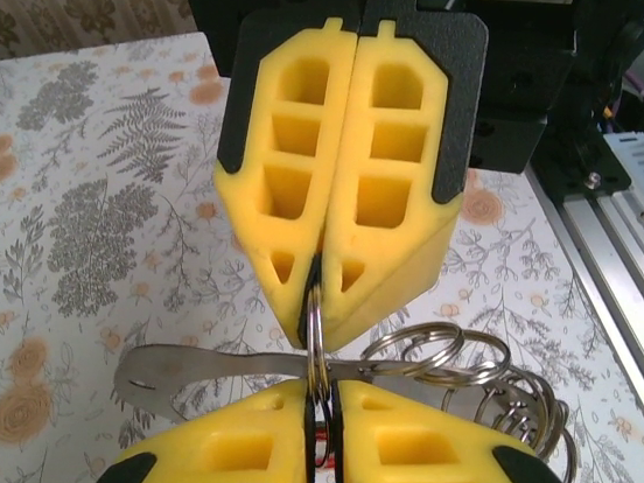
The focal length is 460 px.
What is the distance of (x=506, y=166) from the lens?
14.5cm

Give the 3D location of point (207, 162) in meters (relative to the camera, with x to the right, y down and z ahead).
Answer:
(-0.117, -0.080, 0.460)

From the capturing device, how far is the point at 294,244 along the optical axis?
8.9 cm

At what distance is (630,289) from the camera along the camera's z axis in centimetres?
35.1

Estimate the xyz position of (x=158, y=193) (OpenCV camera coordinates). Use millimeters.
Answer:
(-161, -48, 442)

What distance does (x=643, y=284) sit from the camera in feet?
1.16

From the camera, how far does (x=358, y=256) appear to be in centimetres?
8.7

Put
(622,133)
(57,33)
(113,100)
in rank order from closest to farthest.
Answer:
1. (622,133)
2. (113,100)
3. (57,33)

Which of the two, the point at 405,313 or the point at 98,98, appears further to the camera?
the point at 98,98

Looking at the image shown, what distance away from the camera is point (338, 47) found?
94 mm

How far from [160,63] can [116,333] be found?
36.3 centimetres

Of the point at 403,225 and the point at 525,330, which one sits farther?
the point at 525,330

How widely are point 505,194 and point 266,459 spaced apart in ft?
1.27

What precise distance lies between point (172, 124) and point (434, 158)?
46.5 centimetres

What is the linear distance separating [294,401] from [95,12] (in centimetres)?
71.3

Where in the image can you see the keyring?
[315, 334]

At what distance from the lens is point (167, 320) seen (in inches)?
14.32

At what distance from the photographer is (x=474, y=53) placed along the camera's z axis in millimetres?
90
